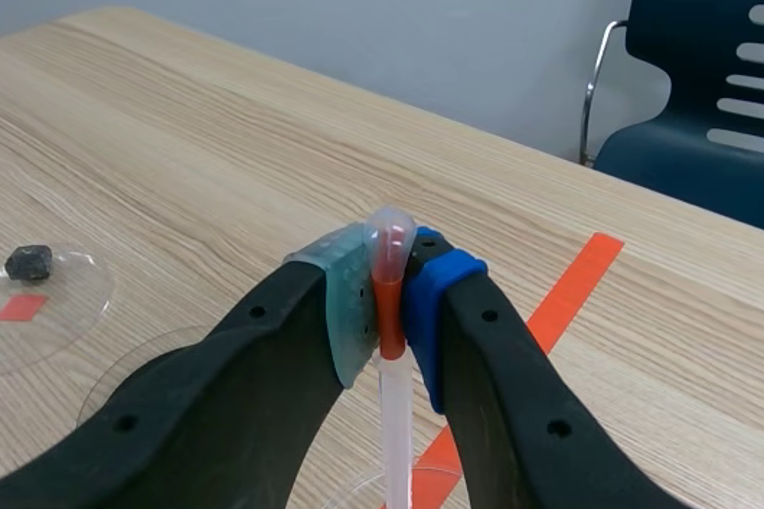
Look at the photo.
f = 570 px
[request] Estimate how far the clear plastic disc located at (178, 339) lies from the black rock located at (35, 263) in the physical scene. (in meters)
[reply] ~0.106 metres
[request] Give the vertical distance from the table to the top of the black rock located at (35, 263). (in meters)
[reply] ~0.019 metres
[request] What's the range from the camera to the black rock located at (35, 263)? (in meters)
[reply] ~0.326 metres
